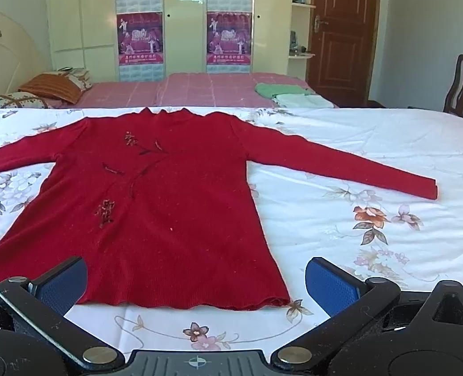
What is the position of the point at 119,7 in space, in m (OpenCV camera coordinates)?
(-0.822, -1.371, 2.134)

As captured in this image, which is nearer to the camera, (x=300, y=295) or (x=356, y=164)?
(x=300, y=295)

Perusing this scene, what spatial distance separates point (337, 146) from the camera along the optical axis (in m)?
0.533

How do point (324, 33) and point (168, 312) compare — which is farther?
point (324, 33)

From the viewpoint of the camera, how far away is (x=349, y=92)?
10.502 feet

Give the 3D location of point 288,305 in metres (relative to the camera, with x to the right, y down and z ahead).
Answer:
(0.048, 0.094, 0.254)

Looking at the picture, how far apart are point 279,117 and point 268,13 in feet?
6.979

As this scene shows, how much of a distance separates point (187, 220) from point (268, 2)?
8.143 feet

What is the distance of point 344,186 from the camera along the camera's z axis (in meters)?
0.418

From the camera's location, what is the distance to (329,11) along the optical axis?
275.4 centimetres

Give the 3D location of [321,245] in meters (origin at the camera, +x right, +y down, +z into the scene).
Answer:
(0.090, 0.057, 0.318)

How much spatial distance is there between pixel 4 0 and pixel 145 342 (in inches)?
85.03

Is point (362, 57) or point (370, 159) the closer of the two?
point (370, 159)

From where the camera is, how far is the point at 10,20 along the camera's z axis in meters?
1.518

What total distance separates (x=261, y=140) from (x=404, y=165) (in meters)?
0.240

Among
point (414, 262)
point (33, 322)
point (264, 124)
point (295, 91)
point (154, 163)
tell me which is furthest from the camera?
point (295, 91)

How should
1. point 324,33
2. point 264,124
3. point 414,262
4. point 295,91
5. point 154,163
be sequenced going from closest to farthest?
1. point 414,262
2. point 154,163
3. point 264,124
4. point 295,91
5. point 324,33

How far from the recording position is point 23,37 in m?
1.714

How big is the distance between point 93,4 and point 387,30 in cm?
278.7

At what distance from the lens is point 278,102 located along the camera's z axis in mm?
1558

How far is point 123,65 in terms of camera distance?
237.6cm

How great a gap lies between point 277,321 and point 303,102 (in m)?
1.434

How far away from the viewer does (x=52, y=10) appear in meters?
2.009
